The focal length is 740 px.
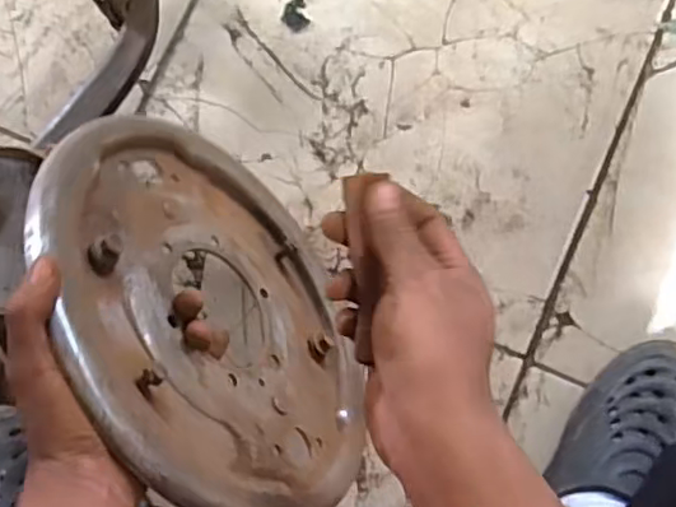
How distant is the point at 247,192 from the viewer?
591 mm

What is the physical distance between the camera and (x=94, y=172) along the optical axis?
1.482 ft

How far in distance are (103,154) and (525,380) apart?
39.4 cm

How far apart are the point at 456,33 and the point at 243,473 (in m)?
0.437

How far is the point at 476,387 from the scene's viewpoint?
0.340 metres

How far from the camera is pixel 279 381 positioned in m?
0.524

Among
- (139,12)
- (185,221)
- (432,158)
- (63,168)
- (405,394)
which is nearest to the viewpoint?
(405,394)

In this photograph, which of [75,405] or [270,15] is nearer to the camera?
[75,405]

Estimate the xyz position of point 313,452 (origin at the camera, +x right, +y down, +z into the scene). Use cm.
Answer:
(-1.9, 13.9, 51.6)

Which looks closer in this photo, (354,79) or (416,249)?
(416,249)

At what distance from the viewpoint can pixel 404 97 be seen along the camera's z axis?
668mm

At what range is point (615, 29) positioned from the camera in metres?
0.680

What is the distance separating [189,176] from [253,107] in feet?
0.461

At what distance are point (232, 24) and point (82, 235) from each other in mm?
324

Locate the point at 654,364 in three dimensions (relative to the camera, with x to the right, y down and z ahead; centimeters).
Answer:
(24.4, 8.7, 60.8)

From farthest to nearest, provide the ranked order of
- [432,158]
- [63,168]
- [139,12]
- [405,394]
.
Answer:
[432,158] → [139,12] → [63,168] → [405,394]

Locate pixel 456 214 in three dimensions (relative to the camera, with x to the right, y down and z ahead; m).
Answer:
(0.100, -0.034, 0.658)

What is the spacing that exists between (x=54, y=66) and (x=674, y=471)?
591 mm

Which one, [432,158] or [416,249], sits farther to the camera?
[432,158]

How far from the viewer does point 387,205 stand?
383 millimetres

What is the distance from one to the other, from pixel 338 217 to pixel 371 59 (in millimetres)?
307

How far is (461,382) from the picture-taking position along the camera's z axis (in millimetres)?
336

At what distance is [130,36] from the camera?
0.591 metres
